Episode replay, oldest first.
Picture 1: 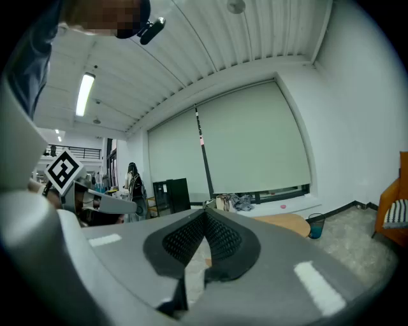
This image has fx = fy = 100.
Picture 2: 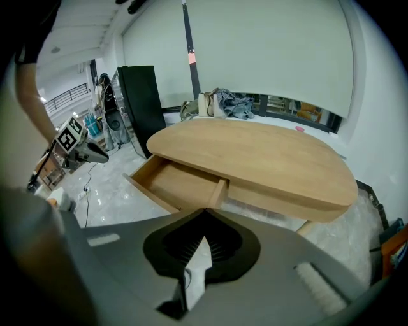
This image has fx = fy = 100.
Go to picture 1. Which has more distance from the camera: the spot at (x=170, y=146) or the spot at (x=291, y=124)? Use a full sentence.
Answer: Of the two, the spot at (x=291, y=124) and the spot at (x=170, y=146), the farther is the spot at (x=170, y=146).
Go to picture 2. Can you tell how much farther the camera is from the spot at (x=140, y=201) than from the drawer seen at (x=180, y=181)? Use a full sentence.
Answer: The distance from the camera to the spot at (x=140, y=201) exceeds that to the drawer seen at (x=180, y=181) by 0.30 metres.
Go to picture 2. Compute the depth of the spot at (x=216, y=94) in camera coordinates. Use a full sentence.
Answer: Looking through the camera, the spot at (x=216, y=94) is about 0.72 metres away.
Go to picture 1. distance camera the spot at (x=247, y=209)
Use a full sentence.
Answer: The distance from the camera to the spot at (x=247, y=209) is 1.28 metres.
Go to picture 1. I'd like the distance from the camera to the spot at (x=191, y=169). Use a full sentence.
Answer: The spot at (x=191, y=169) appears at a camera distance of 1.95 metres.
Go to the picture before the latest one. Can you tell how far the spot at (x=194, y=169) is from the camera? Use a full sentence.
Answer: From the lens, the spot at (x=194, y=169) is about 1.93 metres away.
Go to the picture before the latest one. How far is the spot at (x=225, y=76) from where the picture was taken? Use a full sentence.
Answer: The depth of the spot at (x=225, y=76) is 1.40 metres.
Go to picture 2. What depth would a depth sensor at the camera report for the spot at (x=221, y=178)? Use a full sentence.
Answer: Looking through the camera, the spot at (x=221, y=178) is about 0.26 metres away.
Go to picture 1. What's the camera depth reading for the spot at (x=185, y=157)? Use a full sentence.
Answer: The camera is separated from the spot at (x=185, y=157) by 2.03 metres.
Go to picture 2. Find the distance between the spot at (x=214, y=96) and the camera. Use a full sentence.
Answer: The spot at (x=214, y=96) lies at roughly 0.74 metres from the camera.
